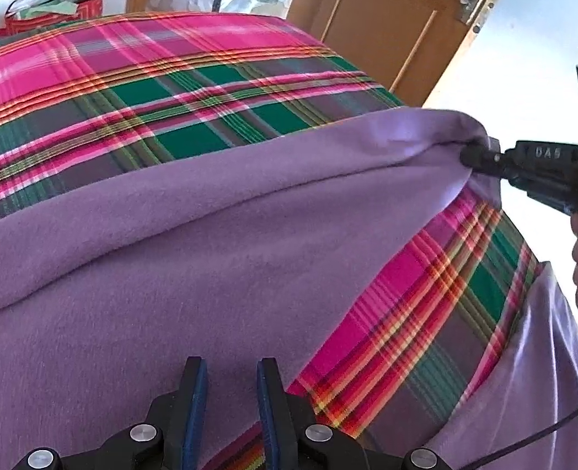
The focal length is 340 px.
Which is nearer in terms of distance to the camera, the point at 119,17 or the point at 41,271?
the point at 41,271

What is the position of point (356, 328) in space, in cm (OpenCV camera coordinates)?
(3.4, 4.5, 16.1)

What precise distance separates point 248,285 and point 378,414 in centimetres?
8.6

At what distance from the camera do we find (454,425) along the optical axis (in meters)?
0.14

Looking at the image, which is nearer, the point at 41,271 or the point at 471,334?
the point at 41,271

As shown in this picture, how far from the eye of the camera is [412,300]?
0.19 metres

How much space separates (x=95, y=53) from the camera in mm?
244

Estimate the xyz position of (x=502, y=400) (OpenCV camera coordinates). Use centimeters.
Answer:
(13.5, 9.2, 15.9)

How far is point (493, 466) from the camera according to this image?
5.19 inches

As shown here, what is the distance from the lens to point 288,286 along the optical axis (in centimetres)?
15.3

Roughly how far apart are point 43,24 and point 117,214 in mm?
957

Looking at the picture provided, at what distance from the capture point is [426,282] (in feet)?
0.65

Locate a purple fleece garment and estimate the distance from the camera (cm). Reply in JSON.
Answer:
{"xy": [126, 286], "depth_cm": 12.3}

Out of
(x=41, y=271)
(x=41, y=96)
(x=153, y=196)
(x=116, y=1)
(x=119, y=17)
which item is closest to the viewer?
(x=41, y=271)

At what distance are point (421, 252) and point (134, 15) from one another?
1.324 ft

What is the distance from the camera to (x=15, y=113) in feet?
0.56

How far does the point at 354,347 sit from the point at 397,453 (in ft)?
0.19

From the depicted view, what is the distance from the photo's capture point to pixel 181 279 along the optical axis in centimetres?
13.4
